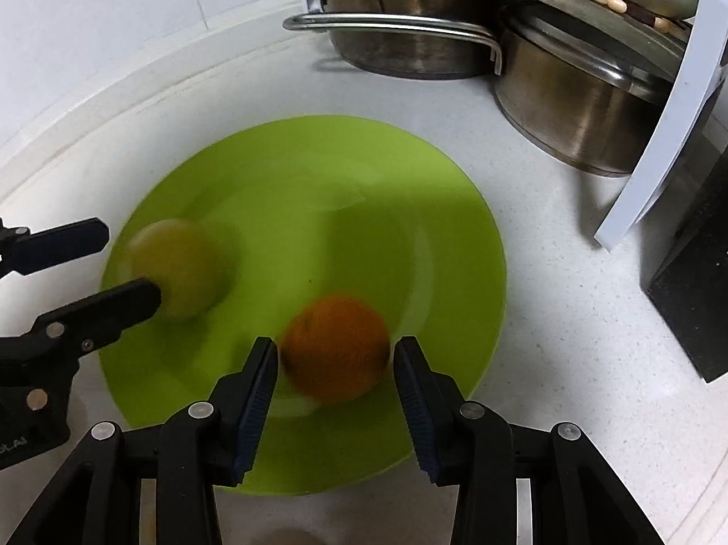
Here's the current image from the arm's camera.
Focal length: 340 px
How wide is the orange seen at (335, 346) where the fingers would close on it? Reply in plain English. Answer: I'd estimate 4.1cm.
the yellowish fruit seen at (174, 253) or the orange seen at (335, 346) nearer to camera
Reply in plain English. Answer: The orange is in front.
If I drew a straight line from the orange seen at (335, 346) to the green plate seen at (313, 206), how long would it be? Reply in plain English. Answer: Around 9.9cm.
